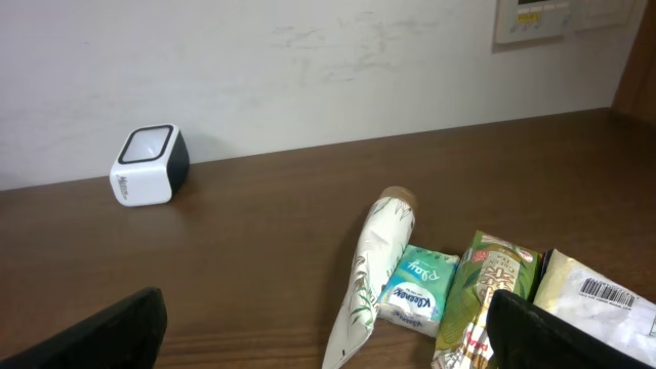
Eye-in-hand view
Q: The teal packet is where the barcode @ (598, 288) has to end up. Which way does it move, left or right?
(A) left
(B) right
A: A
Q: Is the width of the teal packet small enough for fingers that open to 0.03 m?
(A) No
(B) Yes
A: A
